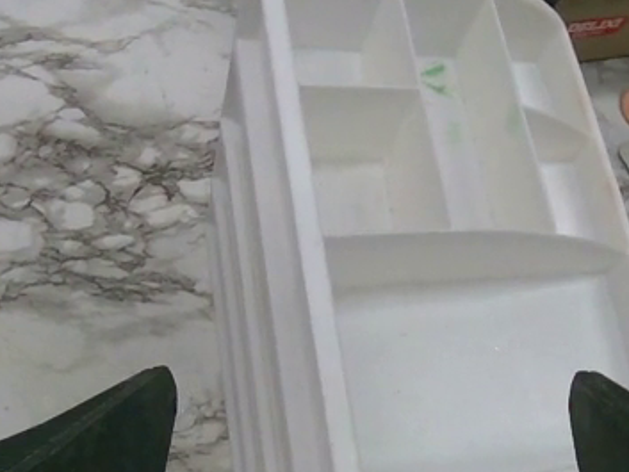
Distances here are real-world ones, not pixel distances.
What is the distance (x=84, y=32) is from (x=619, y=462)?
0.54 meters

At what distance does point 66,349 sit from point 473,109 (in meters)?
0.30

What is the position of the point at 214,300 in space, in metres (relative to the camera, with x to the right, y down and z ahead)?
(-0.067, 0.045, 0.491)

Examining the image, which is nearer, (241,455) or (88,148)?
(241,455)

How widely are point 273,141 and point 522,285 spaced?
131 mm

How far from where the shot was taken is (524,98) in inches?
13.99

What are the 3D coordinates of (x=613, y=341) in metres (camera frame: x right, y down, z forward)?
(0.139, 0.049, 0.309)

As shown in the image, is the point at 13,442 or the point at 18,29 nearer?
the point at 13,442

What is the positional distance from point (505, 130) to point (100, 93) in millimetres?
341

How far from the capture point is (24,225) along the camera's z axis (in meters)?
0.49

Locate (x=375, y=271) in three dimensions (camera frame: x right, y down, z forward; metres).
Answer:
(0.024, 0.014, 0.275)

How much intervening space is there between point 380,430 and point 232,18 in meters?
0.43

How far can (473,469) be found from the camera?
26.9 centimetres

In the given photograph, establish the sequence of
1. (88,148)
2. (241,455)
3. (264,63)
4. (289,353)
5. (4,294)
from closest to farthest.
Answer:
1. (289,353)
2. (264,63)
3. (241,455)
4. (4,294)
5. (88,148)

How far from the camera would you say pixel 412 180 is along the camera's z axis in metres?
0.29

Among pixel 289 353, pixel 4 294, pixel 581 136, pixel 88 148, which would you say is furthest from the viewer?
pixel 88 148

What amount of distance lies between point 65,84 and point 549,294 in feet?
1.29

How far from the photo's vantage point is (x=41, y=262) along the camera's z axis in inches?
19.04

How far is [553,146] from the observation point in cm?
33.2

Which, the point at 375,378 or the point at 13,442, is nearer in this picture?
the point at 13,442

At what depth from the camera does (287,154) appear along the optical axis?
247 mm

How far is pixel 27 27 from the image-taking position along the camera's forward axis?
21.99 inches

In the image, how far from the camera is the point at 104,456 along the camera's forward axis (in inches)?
4.55
